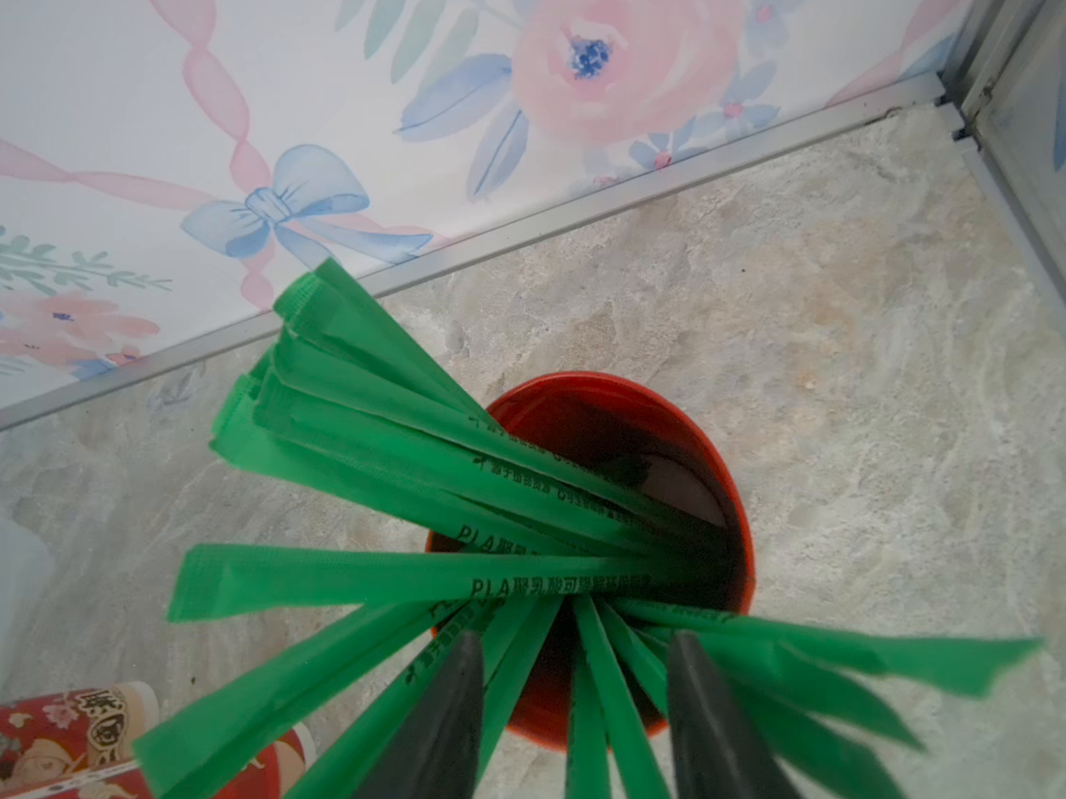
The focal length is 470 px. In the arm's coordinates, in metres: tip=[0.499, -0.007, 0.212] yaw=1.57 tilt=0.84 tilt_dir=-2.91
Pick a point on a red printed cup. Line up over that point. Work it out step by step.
Red printed cup: at (38, 734)
Going straight down, the gripper lands at: (673, 606)
Error right in the image ~ -0.381 m
Error up in the image ~ -0.073 m
Image right, in the arm's axes = (cos(yaw), sin(yaw)) = (cos(1.57), sin(1.57)) = (0.001, 1.000)
Image up, in the arm's axes = (-sin(yaw), cos(yaw)) = (-1.000, 0.001)
Move = error right * image right + error up * image up = -0.381 * (0.001, 1.000) + (-0.073) * (-1.000, 0.001) = (0.073, -0.381) m
New position = tip + move = (0.499, -0.007) + (0.073, -0.381) = (0.572, -0.388) m
Length of the move = sqrt(0.073**2 + (-0.381)**2) = 0.388 m
Already lined up (within 0.02 m)? 0.388 >= 0.02, so no
